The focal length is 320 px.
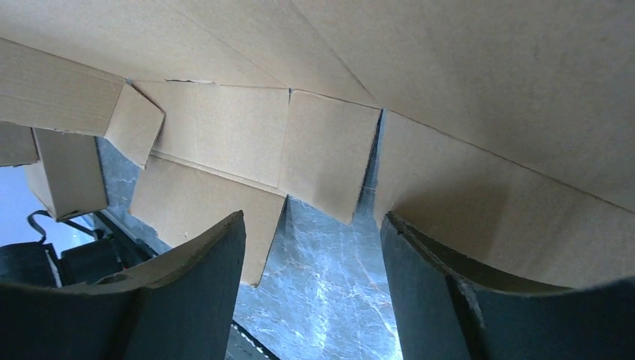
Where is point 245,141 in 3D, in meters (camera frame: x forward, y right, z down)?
(0.206, -0.044, -0.025)

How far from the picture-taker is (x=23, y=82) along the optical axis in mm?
215

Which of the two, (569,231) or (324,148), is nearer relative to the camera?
(569,231)

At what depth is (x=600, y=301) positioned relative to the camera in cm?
3.9

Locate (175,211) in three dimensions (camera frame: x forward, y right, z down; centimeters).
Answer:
(26.9, -11.7, 2.5)

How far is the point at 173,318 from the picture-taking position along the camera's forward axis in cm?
7.4

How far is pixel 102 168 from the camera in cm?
43.9

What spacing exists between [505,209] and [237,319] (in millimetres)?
236

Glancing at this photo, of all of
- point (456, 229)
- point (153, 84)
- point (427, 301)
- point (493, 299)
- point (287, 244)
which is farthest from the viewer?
point (153, 84)

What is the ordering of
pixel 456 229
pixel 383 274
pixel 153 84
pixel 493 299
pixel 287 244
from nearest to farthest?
pixel 493 299 → pixel 456 229 → pixel 383 274 → pixel 287 244 → pixel 153 84

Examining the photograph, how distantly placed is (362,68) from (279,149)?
0.093m

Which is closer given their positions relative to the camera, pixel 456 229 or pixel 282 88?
pixel 456 229

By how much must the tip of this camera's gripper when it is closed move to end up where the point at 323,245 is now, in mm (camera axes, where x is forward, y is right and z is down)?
(38, 6, 21)

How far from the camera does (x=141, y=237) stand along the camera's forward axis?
15.68 inches

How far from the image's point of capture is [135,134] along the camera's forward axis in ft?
0.894

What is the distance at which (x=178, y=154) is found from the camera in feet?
0.877

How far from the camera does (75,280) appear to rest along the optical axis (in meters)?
0.386

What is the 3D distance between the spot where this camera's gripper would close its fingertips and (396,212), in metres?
0.038

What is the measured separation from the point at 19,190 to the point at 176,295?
72.3cm

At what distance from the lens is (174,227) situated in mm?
269

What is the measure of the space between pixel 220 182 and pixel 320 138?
0.330 ft

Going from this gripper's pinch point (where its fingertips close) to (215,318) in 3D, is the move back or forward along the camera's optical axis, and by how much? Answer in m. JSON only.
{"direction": "back", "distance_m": 0.046}

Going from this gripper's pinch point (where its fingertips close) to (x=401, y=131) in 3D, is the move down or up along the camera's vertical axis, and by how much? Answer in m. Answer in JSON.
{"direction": "up", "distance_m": 0.038}

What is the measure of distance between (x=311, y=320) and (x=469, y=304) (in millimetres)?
165

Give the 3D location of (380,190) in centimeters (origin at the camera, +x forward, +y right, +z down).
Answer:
(15.1, 3.0, 0.4)

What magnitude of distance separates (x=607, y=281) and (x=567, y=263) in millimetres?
11

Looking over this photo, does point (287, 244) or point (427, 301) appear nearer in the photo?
point (427, 301)
